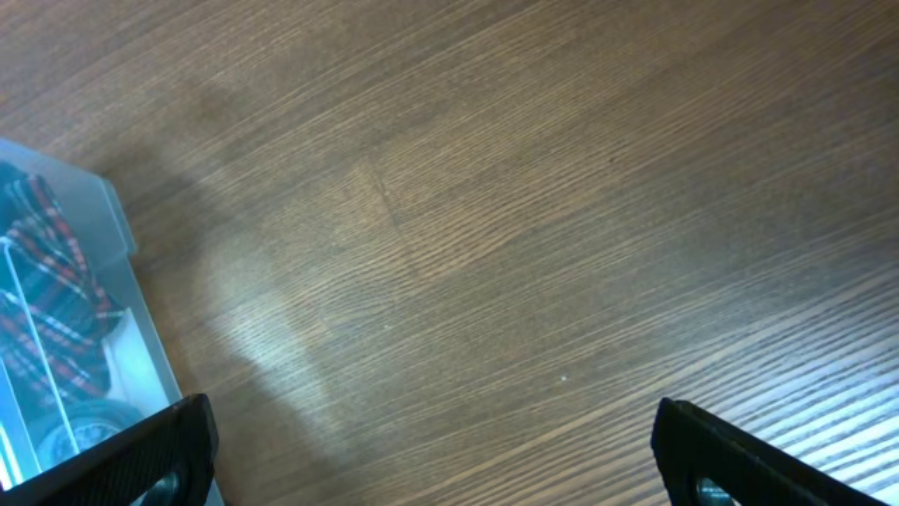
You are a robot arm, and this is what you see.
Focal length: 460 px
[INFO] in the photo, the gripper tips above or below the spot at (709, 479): above
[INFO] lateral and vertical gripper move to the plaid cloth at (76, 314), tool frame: left 9.0 in, then down 3.2 in
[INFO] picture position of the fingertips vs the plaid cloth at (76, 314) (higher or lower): lower
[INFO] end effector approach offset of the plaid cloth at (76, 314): 6.5 in
